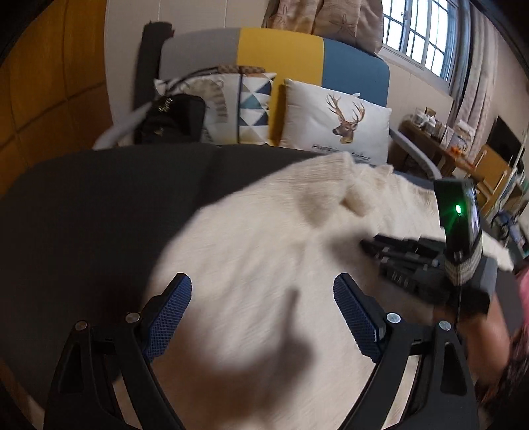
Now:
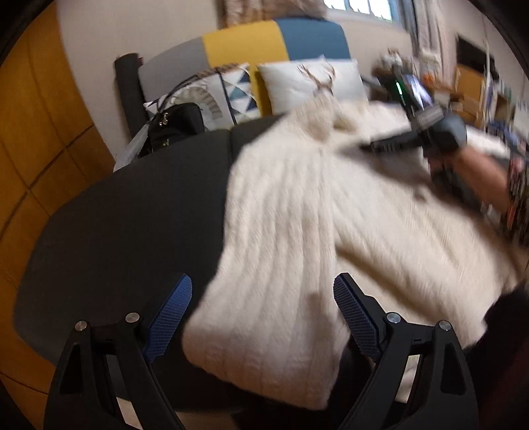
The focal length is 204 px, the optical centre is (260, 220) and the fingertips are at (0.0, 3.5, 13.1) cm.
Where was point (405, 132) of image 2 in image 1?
[428, 257]
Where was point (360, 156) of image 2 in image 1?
[355, 265]
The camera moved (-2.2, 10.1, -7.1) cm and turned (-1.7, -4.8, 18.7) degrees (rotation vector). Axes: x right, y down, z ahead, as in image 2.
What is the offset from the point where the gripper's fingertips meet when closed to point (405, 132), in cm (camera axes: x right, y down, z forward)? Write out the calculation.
In image 1: (428, 257)
Lens distortion: too large to triangulate
Depth ≈ 18.8 cm
Right of the camera ≈ 18.1 cm
Down from the camera ≈ -11.0 cm
From the fingertips = (right, down, depth) − fingertips = (18.1, -11.0, 18.8) − (0.0, 3.5, 13.1) = (18.1, -14.5, 5.7) cm
Would closing now pinch that exact spot? no
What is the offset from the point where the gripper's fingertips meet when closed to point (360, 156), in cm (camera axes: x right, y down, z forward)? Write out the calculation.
In image 1: (355, 265)
Lens distortion: too large to triangulate
Depth ≈ 26.2 cm
Right of the camera ≈ 14.6 cm
Down from the camera ≈ -9.3 cm
From the fingertips = (right, down, depth) − fingertips = (14.6, -9.3, 26.2) − (0.0, 3.5, 13.1) = (14.6, -12.8, 13.1) cm
Would closing now pinch that exact spot? no
